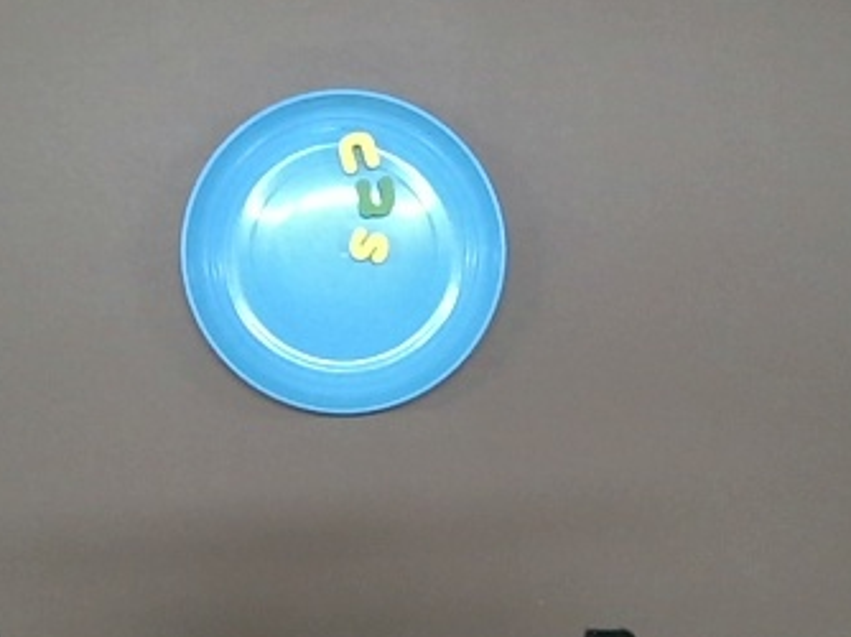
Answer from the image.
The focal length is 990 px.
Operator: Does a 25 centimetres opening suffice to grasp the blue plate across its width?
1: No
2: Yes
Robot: 2
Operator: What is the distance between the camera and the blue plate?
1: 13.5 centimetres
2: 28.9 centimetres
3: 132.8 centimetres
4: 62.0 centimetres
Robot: 4
